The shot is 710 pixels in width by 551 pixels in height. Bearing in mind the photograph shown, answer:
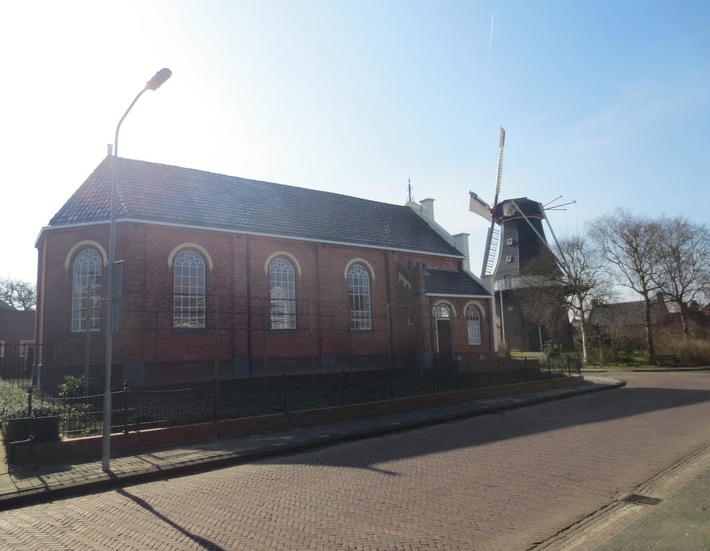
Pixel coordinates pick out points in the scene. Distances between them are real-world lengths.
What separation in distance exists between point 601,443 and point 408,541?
298 inches

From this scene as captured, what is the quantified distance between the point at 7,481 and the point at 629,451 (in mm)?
12480

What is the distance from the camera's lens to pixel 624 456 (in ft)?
34.1

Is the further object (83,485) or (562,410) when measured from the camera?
(562,410)

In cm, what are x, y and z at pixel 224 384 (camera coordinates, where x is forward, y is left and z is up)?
(2050, 537, -452)

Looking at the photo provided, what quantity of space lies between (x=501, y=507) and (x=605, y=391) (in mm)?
18941

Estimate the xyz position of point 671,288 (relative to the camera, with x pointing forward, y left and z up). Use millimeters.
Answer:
(41967, -26722, -1081)

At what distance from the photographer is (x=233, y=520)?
7058mm

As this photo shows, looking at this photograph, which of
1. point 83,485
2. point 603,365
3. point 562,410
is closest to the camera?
point 83,485

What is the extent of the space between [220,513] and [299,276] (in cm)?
1750

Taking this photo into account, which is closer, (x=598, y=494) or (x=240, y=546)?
(x=240, y=546)

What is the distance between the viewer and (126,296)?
19667 mm

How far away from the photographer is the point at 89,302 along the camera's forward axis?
19.5 m

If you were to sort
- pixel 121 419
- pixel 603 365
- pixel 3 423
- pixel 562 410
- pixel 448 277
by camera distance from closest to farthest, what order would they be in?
pixel 3 423
pixel 121 419
pixel 562 410
pixel 448 277
pixel 603 365

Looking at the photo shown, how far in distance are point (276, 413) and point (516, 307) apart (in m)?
42.2

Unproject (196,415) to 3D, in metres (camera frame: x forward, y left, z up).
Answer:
(13.41, 4.28, -3.78)

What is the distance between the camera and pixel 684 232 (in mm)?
41031

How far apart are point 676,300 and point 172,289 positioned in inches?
1596

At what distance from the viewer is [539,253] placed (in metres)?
51.6

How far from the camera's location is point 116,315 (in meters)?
10.5

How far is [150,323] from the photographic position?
20043mm

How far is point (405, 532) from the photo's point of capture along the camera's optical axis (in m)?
6.43

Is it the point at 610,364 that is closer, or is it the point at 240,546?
the point at 240,546
